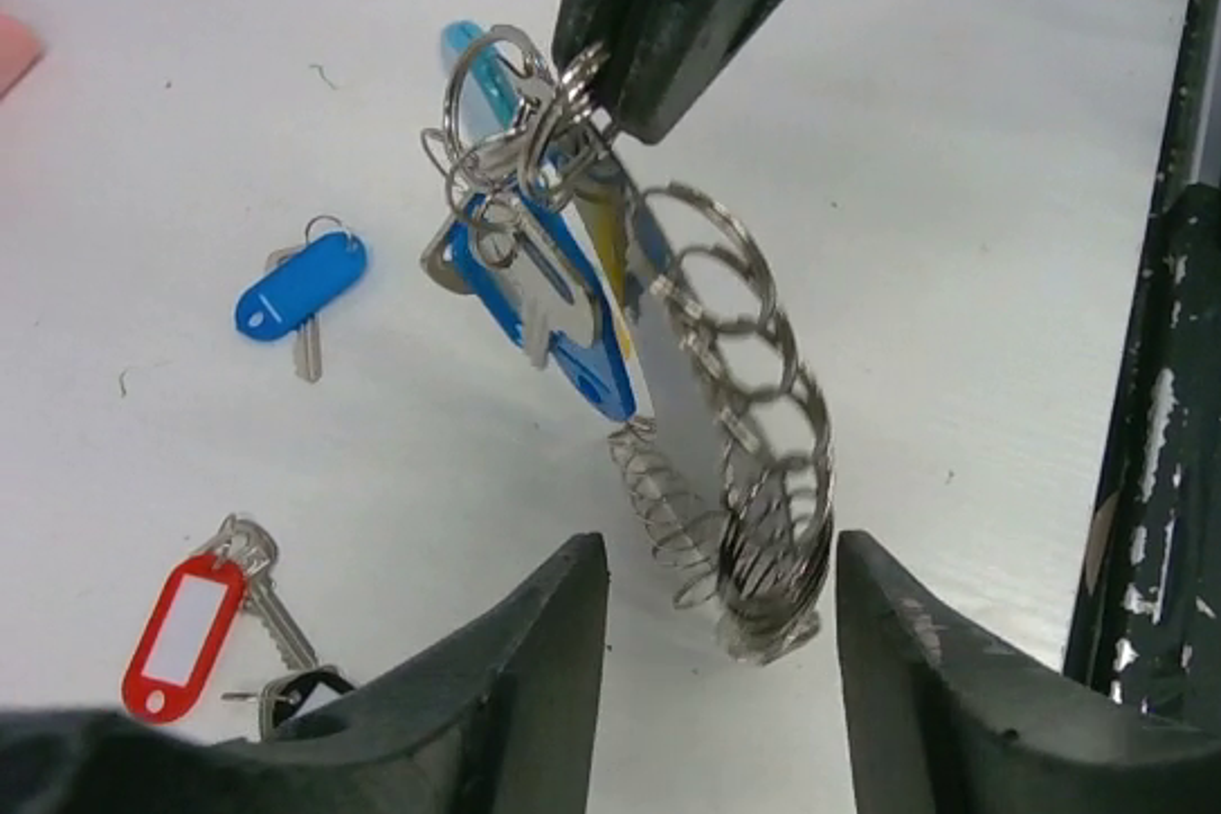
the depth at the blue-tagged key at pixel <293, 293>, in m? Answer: 0.288
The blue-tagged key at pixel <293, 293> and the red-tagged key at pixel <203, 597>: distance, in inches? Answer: 4.0
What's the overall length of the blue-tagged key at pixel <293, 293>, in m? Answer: 0.048
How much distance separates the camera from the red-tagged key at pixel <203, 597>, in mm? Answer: 252
